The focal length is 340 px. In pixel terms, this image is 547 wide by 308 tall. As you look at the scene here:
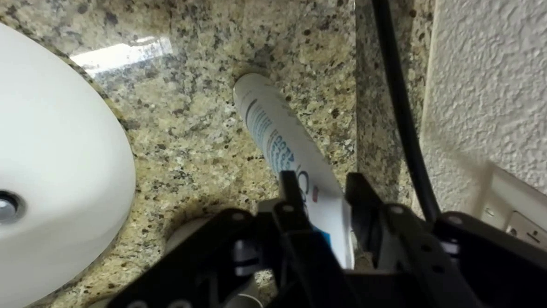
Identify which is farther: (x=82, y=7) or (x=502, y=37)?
(x=82, y=7)

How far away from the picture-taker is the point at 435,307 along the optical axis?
2.98 inches

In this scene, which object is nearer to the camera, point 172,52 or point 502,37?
point 502,37

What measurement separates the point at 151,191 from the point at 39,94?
0.125 metres

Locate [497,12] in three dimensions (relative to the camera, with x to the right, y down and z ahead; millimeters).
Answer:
(133, -84, 207)

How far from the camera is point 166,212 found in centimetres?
34.8

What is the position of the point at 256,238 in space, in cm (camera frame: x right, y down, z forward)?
(-0.6, 2.9, 11.8)

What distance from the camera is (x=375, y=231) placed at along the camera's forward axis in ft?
0.453

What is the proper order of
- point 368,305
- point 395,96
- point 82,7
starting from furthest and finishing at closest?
point 82,7 > point 395,96 > point 368,305

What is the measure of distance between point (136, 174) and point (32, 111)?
9.6 centimetres

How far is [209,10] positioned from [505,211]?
262mm

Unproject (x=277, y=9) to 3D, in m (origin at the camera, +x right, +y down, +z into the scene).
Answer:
(0.003, -0.119, 0.281)

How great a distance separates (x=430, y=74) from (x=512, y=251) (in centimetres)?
20.4

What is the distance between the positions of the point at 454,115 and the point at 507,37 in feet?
0.238

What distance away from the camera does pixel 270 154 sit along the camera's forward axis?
0.220 meters

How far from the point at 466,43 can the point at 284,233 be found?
20.9 cm

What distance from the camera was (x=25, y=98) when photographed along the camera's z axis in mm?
252

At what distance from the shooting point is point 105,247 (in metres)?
0.347

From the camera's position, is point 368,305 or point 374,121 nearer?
point 368,305

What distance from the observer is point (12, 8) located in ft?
0.730

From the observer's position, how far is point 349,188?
167mm

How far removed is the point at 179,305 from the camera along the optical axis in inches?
3.23

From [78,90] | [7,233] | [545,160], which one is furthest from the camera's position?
[7,233]
